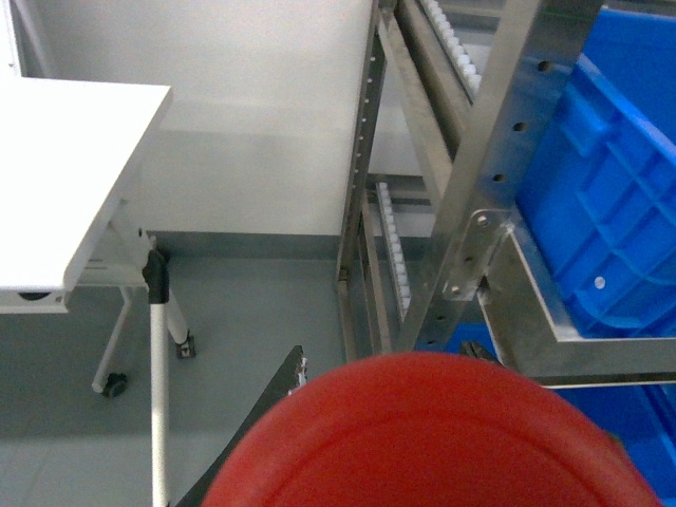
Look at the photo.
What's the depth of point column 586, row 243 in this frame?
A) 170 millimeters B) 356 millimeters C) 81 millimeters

B

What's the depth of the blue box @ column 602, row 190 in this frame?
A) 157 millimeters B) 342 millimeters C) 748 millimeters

B

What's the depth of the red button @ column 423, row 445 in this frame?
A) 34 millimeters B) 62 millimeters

B

